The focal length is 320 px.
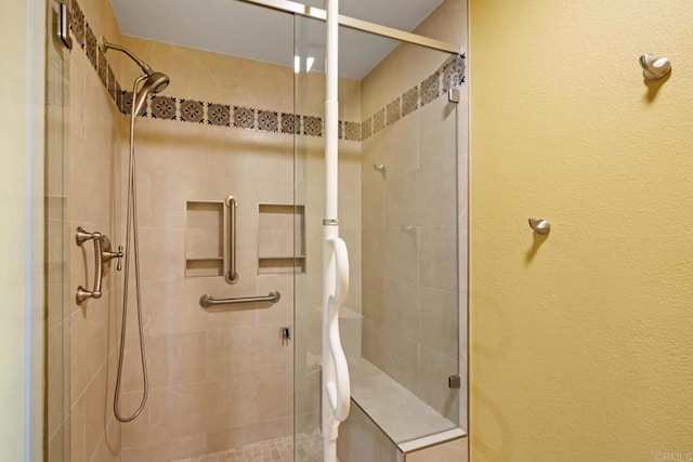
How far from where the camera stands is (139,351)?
1.66 meters

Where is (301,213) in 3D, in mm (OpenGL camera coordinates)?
(-158, 61, -1118)

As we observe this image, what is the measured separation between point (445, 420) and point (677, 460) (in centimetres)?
77

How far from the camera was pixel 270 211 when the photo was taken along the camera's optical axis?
1929 mm

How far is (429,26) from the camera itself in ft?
4.85

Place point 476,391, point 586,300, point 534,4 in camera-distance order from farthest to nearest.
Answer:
point 476,391 > point 534,4 > point 586,300

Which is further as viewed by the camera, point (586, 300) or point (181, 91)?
point (181, 91)

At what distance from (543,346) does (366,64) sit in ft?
3.84

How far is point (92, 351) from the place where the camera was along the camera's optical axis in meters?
1.19

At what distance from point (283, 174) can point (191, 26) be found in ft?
2.81

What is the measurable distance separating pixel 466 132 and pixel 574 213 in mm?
558

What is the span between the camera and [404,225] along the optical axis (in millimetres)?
1357

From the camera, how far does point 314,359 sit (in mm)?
1053

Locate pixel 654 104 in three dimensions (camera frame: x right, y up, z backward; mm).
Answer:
(717, 295, -738)

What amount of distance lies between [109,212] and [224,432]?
134 cm

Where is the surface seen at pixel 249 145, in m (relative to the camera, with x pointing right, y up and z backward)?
(-0.57, 0.51, -1.87)

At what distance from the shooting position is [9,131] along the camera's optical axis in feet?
2.16

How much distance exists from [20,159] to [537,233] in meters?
1.36

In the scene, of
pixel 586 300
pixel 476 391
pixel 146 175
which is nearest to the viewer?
pixel 586 300

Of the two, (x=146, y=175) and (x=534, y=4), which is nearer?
(x=534, y=4)

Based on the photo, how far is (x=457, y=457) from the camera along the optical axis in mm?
1268

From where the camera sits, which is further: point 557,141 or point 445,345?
point 445,345

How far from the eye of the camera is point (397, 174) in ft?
4.42
